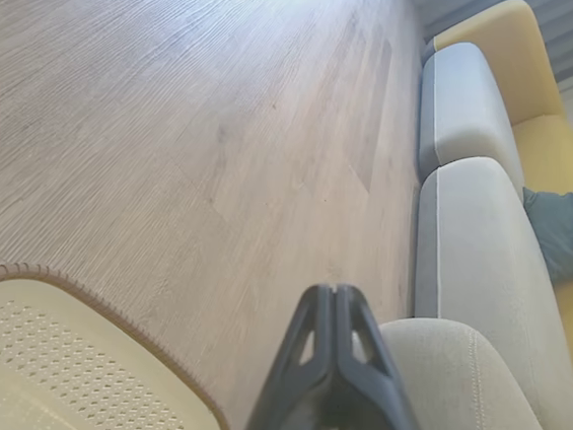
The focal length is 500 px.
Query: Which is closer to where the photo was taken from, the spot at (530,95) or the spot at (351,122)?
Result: spot at (351,122)
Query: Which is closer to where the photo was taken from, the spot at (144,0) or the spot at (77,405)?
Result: spot at (77,405)
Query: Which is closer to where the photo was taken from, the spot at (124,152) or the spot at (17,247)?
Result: spot at (17,247)
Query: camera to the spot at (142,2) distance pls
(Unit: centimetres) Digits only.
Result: 85.8
